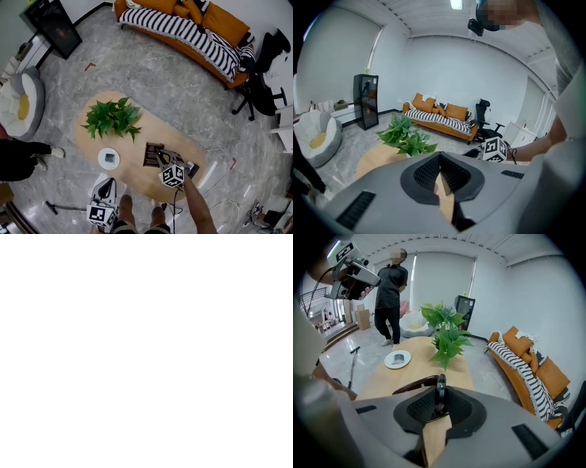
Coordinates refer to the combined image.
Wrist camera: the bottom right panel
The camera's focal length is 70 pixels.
Question: Which of the remote control seen at [440, 395] and the spot at pixel [478, 353] is the camera farther from?
Answer: spot at pixel [478, 353]

Question: From the camera, how far is the spot at pixel [467, 373]? Give it in inches.
Answer: 14.1

Question: Tell me the distance between the remote control seen at [440, 395] and the spot at pixel [394, 345]. Give it in inches.
Answer: 54.4

Question: So how far away from us is the spot at pixel [410, 349] in this picture? Give it in inches.
Answer: 18.2

Question: Please give distance of the spot at pixel [478, 353] from the spot at pixel [412, 331]. Give it in inches.
Answer: 61.0

Question: Tell me how far into the scene the spot at pixel [397, 372] sits, measured from the camera. Give it in inches.
Answer: 11.8

Question: From the spot at pixel [410, 349], how far is the spot at pixel [467, 373]? Give it in inches.
Answer: 15.8

